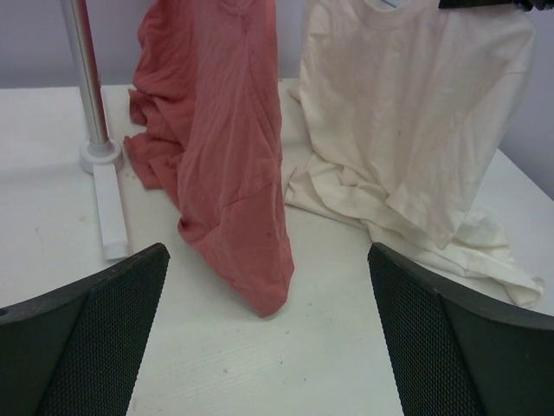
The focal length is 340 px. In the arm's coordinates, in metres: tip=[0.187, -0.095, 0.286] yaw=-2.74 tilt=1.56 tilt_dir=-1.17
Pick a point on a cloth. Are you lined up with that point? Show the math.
Cloth: at (204, 100)
Spot straight below the gripper: (219, 403)
Offset right in the picture ≈ -0.061 m
Offset up in the picture ≈ 0.268 m
Picture right, in the arm's axes = (cos(yaw), sin(yaw)) = (cos(-2.74), sin(-2.74)) = (-0.920, -0.391)
Picture up, in the arm's axes = (-sin(yaw), cos(yaw)) = (0.391, -0.920)
Move = offset right × picture right + offset up × picture up = -0.061 × (-0.920, -0.391) + 0.268 × (0.391, -0.920) = (0.161, -0.223) m
Goal = tip + move = (0.187, -0.095) + (0.161, -0.223) = (0.348, -0.318) m
Distance to move = √(0.161² + (-0.223)²) = 0.275 m
Lined up (within 0.02 m)? 0.275 ≥ 0.02, so no
